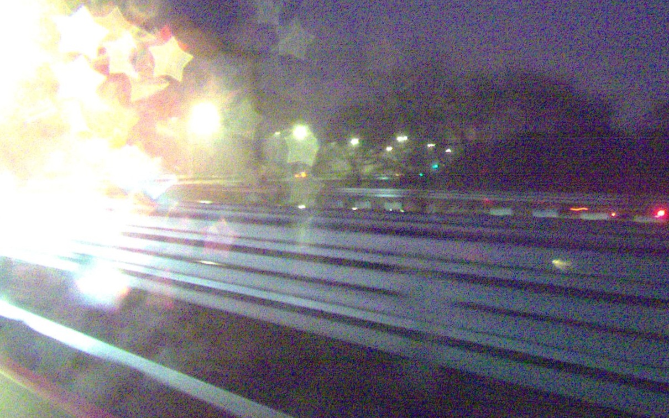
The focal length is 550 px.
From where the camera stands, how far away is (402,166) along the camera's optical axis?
31545 millimetres

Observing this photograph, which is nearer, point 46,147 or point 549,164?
point 549,164

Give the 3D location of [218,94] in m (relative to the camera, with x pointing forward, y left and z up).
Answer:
(23.12, 4.94, 4.71)

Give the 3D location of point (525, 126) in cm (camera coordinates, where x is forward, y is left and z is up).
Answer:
(3183, -1108, 465)

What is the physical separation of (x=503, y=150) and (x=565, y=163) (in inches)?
127

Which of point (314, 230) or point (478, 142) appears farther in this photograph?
point (478, 142)

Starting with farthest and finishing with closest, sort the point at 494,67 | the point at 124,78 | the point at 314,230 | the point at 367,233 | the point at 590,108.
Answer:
the point at 494,67
the point at 590,108
the point at 124,78
the point at 314,230
the point at 367,233

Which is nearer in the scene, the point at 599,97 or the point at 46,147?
the point at 599,97

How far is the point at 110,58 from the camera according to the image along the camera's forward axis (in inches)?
775

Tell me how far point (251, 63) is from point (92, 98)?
19493mm

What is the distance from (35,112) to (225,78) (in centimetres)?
6729

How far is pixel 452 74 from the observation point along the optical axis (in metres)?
28.8

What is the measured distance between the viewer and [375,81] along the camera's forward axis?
3126 cm

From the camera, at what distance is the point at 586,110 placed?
28488 mm

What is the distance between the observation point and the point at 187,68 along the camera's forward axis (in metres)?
22.7

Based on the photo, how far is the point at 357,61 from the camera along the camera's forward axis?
3091 centimetres

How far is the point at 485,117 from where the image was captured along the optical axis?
33.7 metres

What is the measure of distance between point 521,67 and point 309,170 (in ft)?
73.2

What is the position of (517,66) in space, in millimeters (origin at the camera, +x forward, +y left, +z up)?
(31981, -10728, 8161)

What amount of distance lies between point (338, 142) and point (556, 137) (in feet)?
108

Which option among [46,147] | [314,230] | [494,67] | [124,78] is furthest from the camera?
[46,147]

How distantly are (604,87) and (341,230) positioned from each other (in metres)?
22.5

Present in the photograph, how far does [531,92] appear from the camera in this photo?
29.6 meters
